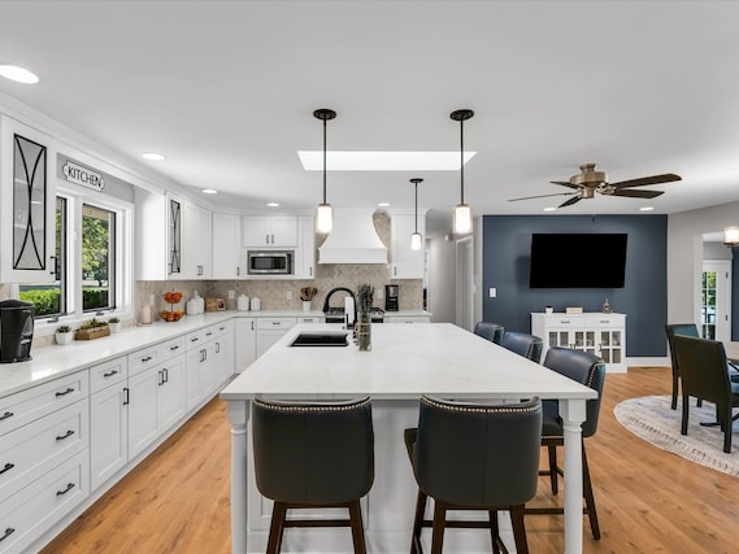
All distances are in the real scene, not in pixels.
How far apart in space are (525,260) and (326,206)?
15.7 feet

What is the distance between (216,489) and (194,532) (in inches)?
18.8

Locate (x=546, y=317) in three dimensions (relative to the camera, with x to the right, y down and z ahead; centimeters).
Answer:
(255, 58, 628)

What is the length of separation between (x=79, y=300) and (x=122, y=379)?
108 cm

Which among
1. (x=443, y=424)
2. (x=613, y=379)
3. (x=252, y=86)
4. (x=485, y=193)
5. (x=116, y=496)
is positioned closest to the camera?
(x=443, y=424)

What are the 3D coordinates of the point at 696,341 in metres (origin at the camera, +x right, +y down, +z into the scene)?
(2.71, 0.54, 3.64)

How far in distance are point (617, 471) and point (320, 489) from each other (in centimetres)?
260

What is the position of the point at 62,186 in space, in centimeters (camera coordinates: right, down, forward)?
(-233, -69, 316)

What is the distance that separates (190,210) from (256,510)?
3.81 m

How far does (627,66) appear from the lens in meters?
2.02

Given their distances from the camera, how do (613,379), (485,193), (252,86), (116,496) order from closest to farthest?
(252,86)
(116,496)
(485,193)
(613,379)

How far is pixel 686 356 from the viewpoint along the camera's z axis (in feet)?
12.5

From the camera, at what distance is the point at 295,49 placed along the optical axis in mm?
1819

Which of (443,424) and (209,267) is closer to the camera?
(443,424)

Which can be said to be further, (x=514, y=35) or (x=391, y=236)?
(x=391, y=236)

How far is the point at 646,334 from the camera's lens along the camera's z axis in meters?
6.82

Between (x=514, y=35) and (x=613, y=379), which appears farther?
(x=613, y=379)

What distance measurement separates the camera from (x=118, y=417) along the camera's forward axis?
2.74m

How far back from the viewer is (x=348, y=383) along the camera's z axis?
1.88 metres

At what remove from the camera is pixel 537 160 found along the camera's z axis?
355 cm

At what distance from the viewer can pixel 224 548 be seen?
7.09ft

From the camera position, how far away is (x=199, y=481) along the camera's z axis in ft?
9.44

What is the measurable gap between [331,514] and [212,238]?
4464mm
